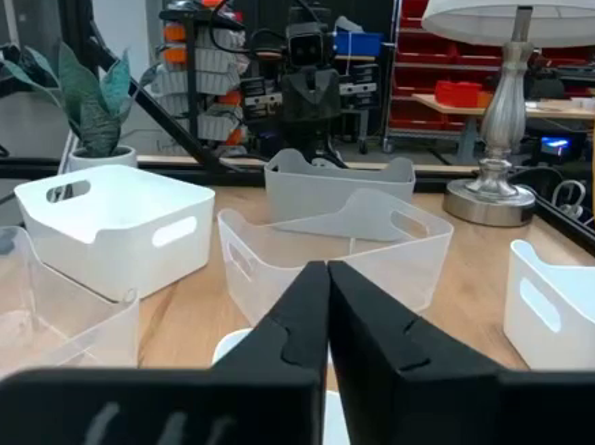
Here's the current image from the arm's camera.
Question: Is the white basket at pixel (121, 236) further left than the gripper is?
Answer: Yep

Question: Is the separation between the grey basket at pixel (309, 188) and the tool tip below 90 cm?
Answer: Yep

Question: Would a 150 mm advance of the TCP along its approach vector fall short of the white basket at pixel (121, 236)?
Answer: Yep

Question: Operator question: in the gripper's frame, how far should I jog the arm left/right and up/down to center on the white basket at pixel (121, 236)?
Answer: Left: 15.2 cm, down: 10.8 cm

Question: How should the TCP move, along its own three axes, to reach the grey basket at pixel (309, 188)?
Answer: Right: 2.3 cm, down: 12.3 cm, forward: 43.0 cm

